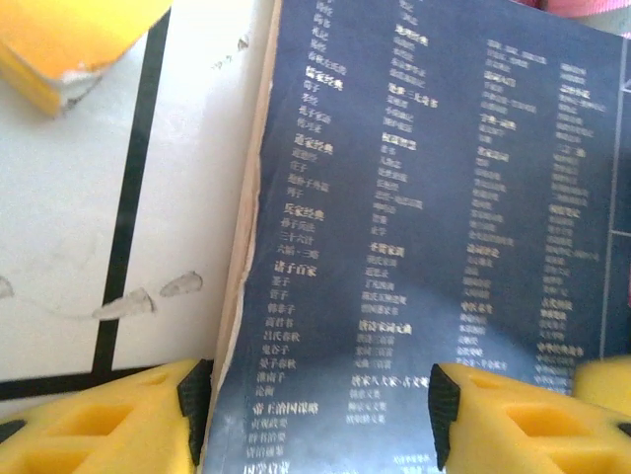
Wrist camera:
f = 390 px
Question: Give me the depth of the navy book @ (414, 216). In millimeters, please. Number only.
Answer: 110

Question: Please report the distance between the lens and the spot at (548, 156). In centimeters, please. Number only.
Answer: 12.8

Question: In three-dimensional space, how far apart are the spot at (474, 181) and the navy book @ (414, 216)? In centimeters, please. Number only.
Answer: 2.5

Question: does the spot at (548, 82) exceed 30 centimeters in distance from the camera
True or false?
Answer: False

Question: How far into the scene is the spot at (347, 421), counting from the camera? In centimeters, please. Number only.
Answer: 10.0

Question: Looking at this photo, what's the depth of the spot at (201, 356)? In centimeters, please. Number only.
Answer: 9.7

